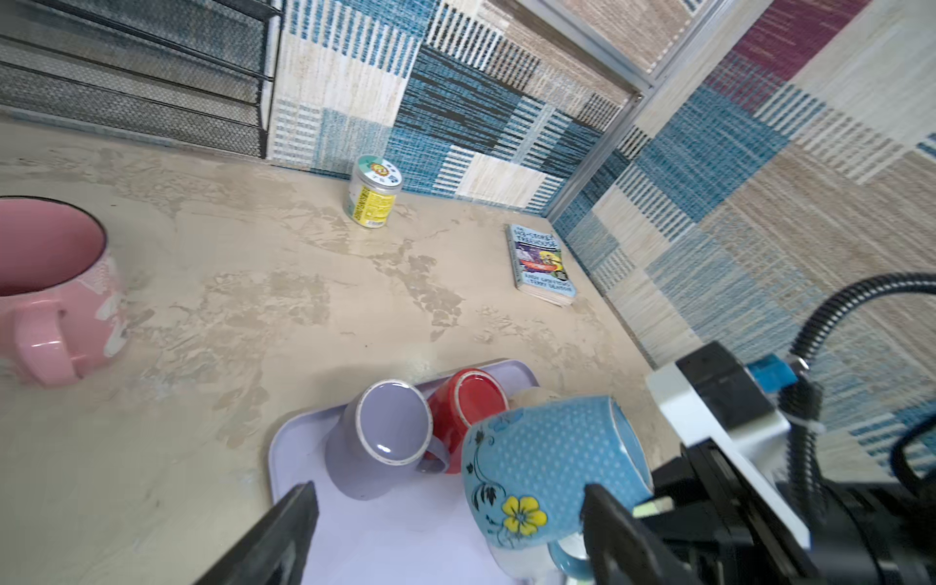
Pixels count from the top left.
To stack the pink mug at pixel (63, 313) on top of the blue mug at pixel (534, 454), which way across the picture must the pink mug at pixel (63, 313) be moved, left or right? -> right
Seen by the camera, which item is not farther right, the blue mug at pixel (534, 454) or the pink mug at pixel (63, 313)? -> the pink mug
